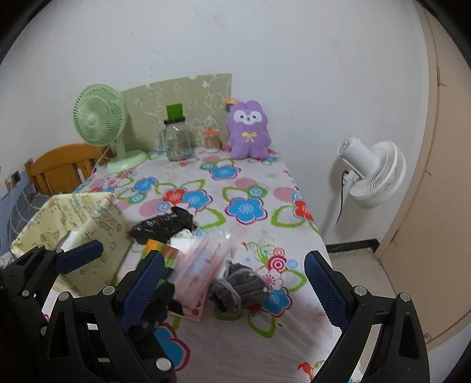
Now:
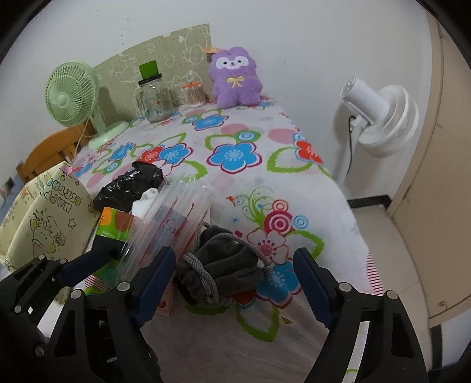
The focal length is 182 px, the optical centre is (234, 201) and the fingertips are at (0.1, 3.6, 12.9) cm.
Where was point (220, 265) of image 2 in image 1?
[243, 287]
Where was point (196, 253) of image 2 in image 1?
[227, 279]
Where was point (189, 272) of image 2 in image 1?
[224, 291]
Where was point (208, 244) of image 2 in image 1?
[235, 274]
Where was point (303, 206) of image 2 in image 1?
[295, 253]
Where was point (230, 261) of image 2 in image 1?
[249, 285]
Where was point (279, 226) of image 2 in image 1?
[277, 265]
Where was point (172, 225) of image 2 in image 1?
[205, 257]
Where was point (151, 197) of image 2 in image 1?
[187, 237]
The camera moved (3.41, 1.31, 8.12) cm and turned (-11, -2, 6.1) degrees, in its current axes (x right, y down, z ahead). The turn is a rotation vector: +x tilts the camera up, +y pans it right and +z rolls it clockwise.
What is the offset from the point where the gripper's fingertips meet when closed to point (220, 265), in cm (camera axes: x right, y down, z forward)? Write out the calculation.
Match in image 1: (243, 287)
Lens distortion: too large to triangulate
Depth ~ 11.6 cm
Right of the camera ~ -0.9 cm
Down from the camera ~ 4.3 cm
From the fingertips = (right, down, depth) - fingertips = (-0.9, 4.3, 11.6) - (0.1, 3.6, 12.9) = (-1.0, 0.7, -1.3) cm
Is that point where the fingertips would close? yes
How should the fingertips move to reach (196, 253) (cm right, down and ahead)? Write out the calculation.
Match in image 1: (227, 279)
Lens distortion: small
Corrected for the turn = (227, 279) rotated by (11, 2, -6.1) degrees = (240, 240)
Disparity in x = 240 - 196 = 44 px
Pixels from centre = 240 - 234 = 6 px
Depth = (focal length * move right - pixels from centre * move ahead) / disparity = (182 * 3.41 - 6 * 8.12) / 44 = (620.62 - 48.72) / 44 = 571.9 / 44 = 13.0 cm
Right of the camera ~ -2.8 cm
Down from the camera ~ 3.9 cm
From the fingertips = (right, down, depth) - fingertips = (-2.8, 3.9, 13.0) - (0.1, 3.6, 12.9) = (-2.9, 0.3, 0.1) cm
Is that point where the fingertips would close? maybe
